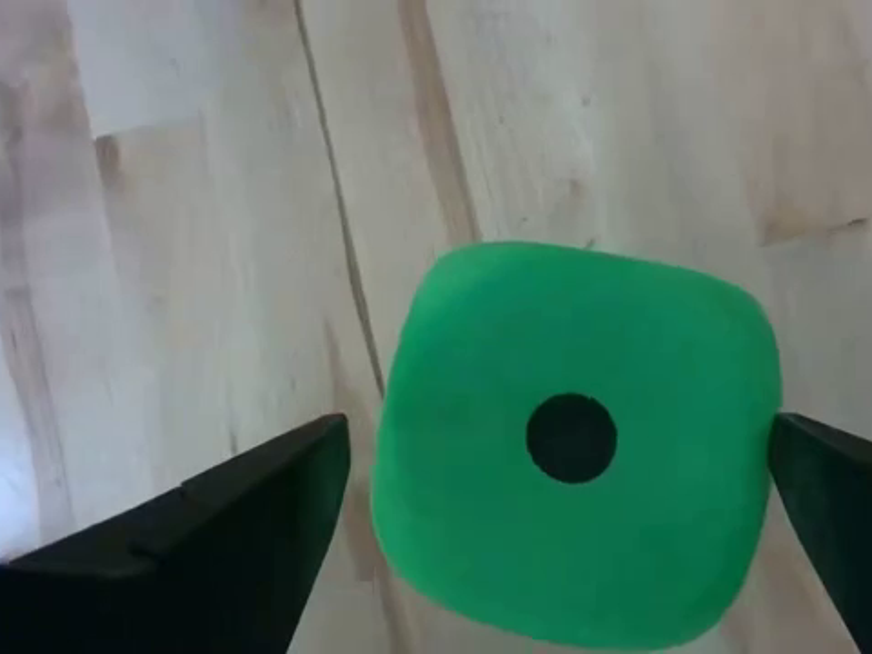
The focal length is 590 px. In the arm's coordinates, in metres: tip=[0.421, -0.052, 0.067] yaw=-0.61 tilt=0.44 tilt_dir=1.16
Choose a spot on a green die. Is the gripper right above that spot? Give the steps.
Green die: at (585, 389)
Spot straight below the gripper: (562, 434)
Error right in the image ≈ 0.005 m
Error up in the image ≈ 0.008 m
Image right, in the arm's axes = (cos(yaw), sin(yaw)) = (cos(-0.61), sin(-0.61)) = (0.820, -0.573)
Image up, in the arm's axes = (-sin(yaw), cos(yaw)) = (0.573, 0.820)
Move = error right * image right + error up * image up = 0.005 * (0.820, -0.573) + 0.008 * (0.573, 0.820) = (0.009, 0.004) m
New position = tip + move = (0.421, -0.052) + (0.009, 0.004) = (0.430, -0.048) m
Distance to move = sqrt(0.009^2 + 0.004^2) = 0.010 m
Lined up (within 0.02 m)? 0.010 < 0.02, so yes
